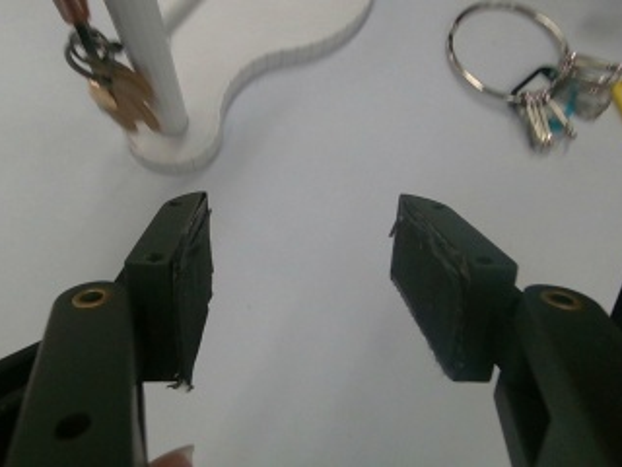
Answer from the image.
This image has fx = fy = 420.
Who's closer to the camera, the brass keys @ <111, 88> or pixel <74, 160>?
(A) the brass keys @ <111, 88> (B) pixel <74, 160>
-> A
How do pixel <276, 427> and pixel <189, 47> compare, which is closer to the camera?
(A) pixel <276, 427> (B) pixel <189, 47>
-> A
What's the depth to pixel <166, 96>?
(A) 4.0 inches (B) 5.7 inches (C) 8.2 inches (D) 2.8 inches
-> C
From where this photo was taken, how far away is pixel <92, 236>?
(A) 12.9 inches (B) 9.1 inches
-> B
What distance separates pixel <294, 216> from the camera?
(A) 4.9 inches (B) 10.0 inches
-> B
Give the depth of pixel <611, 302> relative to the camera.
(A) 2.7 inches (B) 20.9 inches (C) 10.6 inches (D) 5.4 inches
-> C
